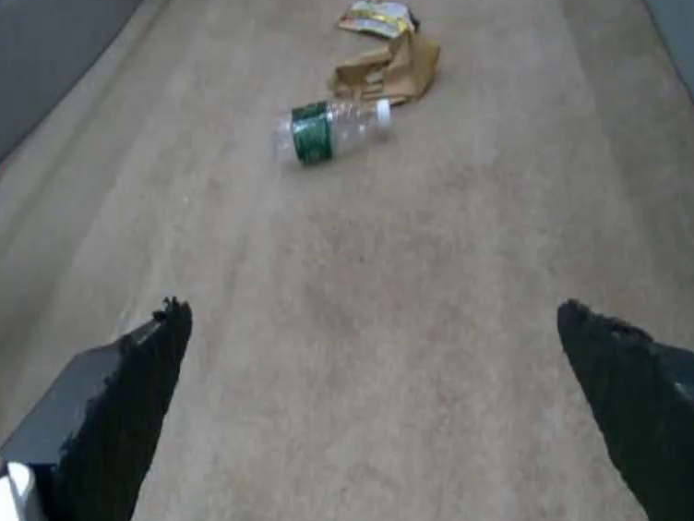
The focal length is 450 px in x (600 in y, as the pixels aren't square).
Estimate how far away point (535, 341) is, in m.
0.444
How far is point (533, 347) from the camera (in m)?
0.441
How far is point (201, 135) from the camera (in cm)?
82.5
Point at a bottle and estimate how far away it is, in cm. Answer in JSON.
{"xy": [324, 130], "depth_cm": 65.1}
